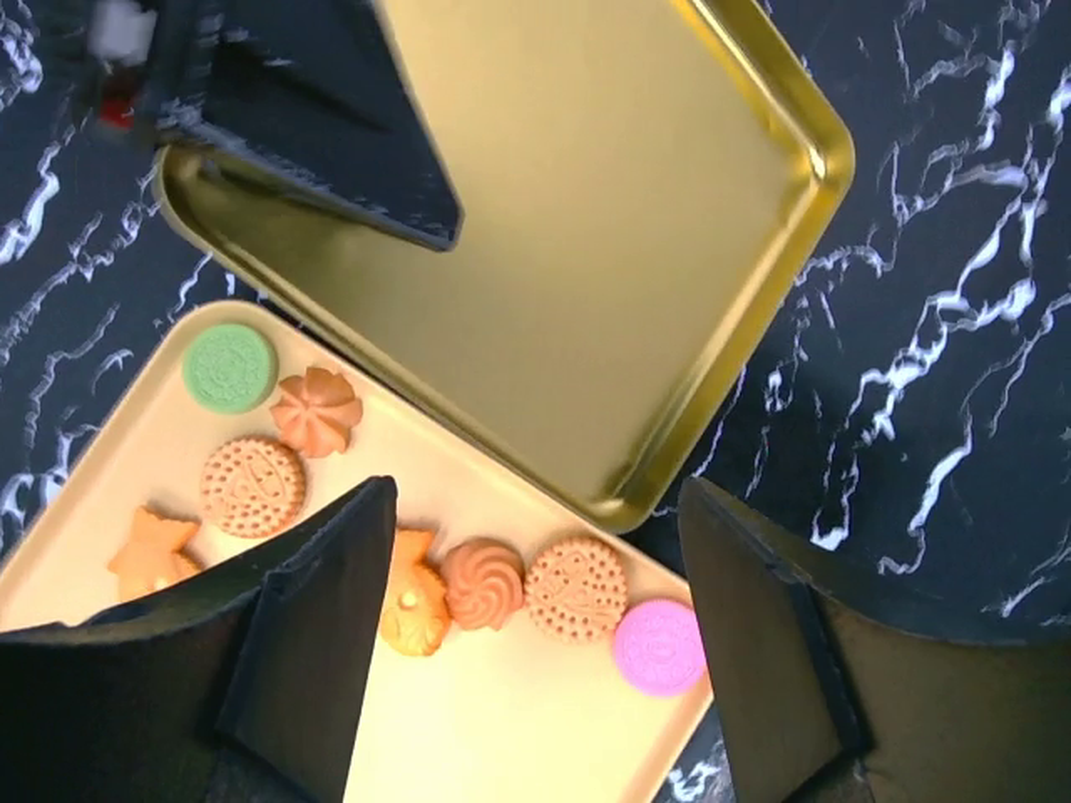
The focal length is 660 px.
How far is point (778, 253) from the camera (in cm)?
26.3
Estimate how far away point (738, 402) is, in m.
0.322
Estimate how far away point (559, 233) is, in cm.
21.8
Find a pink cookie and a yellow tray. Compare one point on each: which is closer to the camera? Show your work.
Pink cookie: pixel (660, 656), depth ~ 29.9 cm
Yellow tray: pixel (648, 159), depth ~ 23.3 cm
Compare the depths: 23.3 < 29.9
Answer: yellow tray
